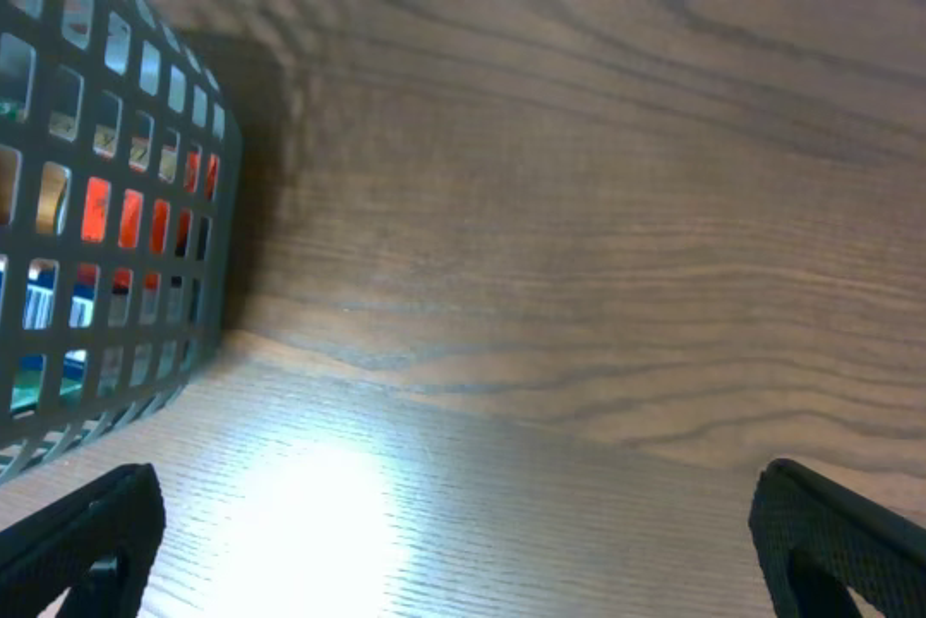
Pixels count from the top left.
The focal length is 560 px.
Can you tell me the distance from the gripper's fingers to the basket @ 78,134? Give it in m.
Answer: about 0.213 metres
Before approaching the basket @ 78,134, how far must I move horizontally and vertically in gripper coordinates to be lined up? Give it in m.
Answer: 0.148 metres to the left; 0.043 metres up
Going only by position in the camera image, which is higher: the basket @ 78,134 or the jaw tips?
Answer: the basket @ 78,134
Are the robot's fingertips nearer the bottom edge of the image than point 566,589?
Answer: no
